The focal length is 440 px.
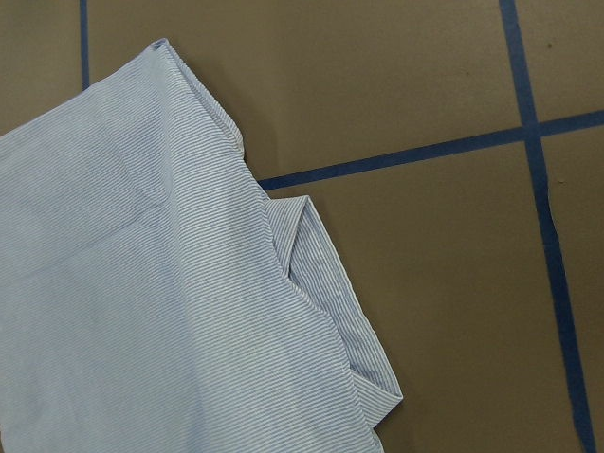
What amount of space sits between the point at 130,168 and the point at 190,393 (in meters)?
0.210

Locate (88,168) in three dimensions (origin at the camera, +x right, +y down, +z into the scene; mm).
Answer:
(-210, -57, 431)

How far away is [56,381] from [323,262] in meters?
0.294

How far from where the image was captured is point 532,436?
11.00 inches

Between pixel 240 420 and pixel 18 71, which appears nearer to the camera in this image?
pixel 240 420

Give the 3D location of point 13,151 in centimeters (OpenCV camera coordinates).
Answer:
(-31.2, -8.2, 47.3)

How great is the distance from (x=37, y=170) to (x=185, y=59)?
198 mm

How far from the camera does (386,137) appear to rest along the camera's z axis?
0.331m

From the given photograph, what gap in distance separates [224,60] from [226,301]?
0.215 metres

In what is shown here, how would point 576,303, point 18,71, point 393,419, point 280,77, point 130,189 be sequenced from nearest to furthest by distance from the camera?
point 576,303
point 393,419
point 280,77
point 130,189
point 18,71

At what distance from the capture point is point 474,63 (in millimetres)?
317

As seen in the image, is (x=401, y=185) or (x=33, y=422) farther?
(x=33, y=422)

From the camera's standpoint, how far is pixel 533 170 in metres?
0.297

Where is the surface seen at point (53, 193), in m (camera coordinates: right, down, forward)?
(-0.252, -0.033, 0.444)

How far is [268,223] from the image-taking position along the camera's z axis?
34.6 cm

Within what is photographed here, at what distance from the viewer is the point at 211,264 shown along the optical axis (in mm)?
350

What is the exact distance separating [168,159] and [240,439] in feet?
0.768

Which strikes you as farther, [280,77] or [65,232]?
[65,232]

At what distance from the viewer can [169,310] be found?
374mm

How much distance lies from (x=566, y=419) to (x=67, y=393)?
41.2 centimetres

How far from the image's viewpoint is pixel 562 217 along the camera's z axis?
28.7cm

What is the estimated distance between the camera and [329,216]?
1.112 ft

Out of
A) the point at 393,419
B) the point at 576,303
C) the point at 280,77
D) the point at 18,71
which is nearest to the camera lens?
the point at 576,303
